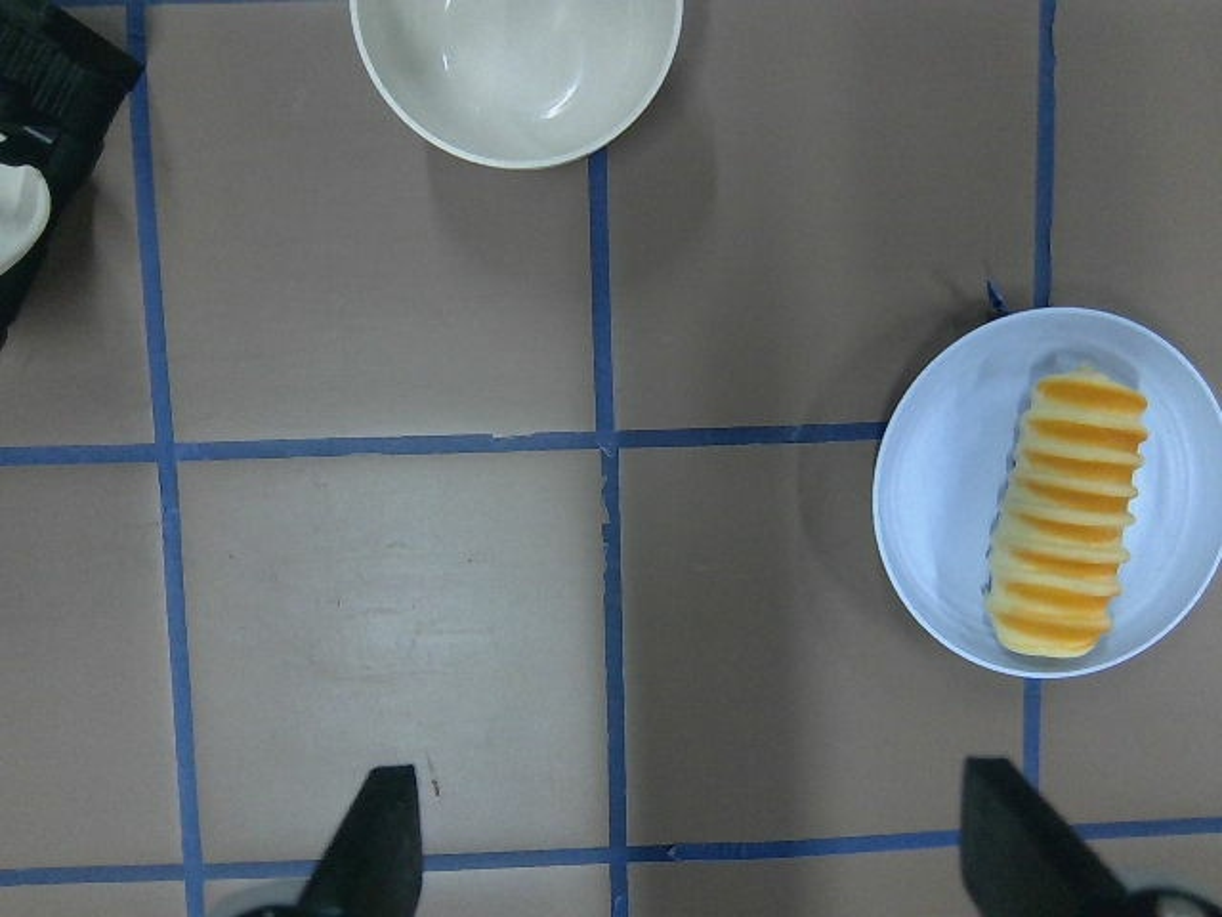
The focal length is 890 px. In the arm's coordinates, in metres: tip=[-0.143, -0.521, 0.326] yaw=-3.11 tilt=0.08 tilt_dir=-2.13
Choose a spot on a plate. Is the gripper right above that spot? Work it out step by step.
Plate: at (948, 440)
Spot straight below the gripper: (617, 538)
Offset right in the image ≈ 0.185 m
Offset up in the image ≈ 0.051 m
Image right, in the arm's axes = (cos(yaw), sin(yaw)) = (cos(-3.11), sin(-3.11)) = (-1.000, -0.032)
Image up, in the arm's axes = (-sin(yaw), cos(yaw)) = (0.032, -1.000)
Move = offset right × image right + offset up × image up = 0.185 × (-1.000, -0.032) + 0.051 × (0.032, -1.000) = (-0.183, -0.057) m
Goal = tip + move = (-0.143, -0.521) + (-0.183, -0.057) = (-0.326, -0.578) m
Length of the move = √((-0.183)² + (-0.057)²) = 0.192 m
Lined up (within 0.02 m)? 0.192 ≥ 0.02, so no
